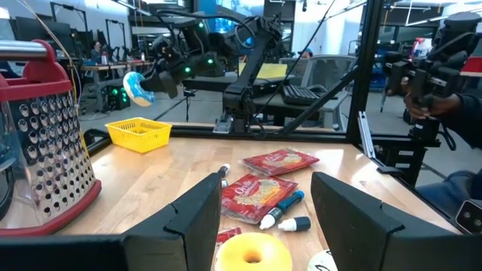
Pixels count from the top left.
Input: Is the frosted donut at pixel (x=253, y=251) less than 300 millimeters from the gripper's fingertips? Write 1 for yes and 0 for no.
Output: 1
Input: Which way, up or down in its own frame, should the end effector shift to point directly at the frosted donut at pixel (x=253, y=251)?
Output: down
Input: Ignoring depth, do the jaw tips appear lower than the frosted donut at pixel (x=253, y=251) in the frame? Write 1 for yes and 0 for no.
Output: 0
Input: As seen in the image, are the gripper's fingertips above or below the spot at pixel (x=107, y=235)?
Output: above
